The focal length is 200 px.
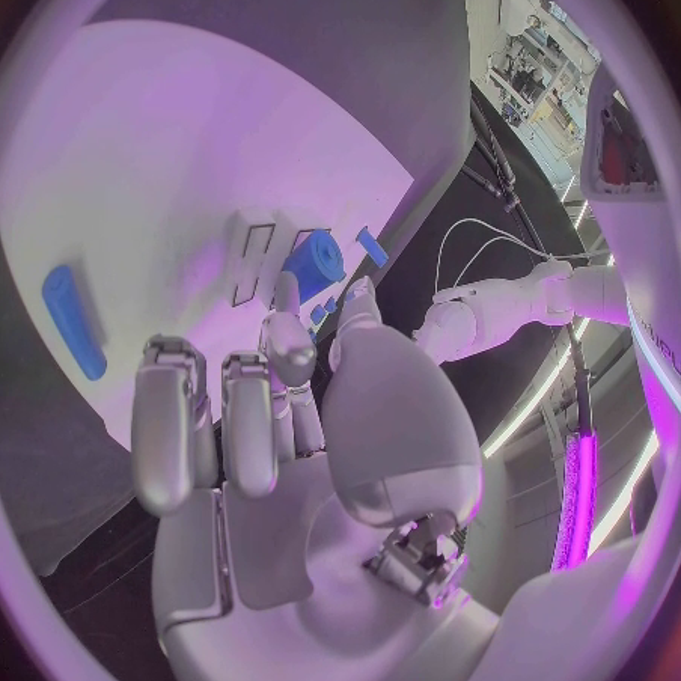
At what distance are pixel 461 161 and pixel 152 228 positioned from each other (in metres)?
0.692

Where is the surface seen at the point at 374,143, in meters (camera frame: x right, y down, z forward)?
(0.031, -0.133, 0.141)

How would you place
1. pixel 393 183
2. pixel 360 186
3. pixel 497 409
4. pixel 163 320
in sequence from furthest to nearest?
pixel 497 409 → pixel 393 183 → pixel 360 186 → pixel 163 320

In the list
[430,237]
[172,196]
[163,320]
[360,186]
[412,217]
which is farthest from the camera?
[430,237]

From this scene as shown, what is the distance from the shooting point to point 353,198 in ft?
0.585

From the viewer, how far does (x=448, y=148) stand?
0.938 ft

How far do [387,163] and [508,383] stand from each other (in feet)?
3.957

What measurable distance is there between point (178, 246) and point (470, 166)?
801 mm

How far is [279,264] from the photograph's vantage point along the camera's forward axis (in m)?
0.137

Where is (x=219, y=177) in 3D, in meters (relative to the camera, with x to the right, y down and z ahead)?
(-0.055, -0.061, 0.072)

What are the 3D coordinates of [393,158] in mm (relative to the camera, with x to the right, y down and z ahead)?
(60, -155, 182)

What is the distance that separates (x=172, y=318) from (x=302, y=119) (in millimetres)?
121

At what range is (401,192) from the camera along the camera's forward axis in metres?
0.267

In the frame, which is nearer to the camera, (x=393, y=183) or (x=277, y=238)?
(x=277, y=238)

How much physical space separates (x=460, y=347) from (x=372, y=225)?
0.741 feet

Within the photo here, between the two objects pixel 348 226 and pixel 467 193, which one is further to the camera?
pixel 467 193

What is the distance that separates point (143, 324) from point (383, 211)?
28.8cm

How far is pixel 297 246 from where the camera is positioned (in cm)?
12.9

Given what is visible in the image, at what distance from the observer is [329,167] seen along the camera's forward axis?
12.5 centimetres

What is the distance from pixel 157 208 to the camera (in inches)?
2.20

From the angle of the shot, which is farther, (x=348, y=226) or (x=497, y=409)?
(x=497, y=409)

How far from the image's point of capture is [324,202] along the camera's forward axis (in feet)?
0.494

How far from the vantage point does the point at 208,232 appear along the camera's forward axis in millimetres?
87
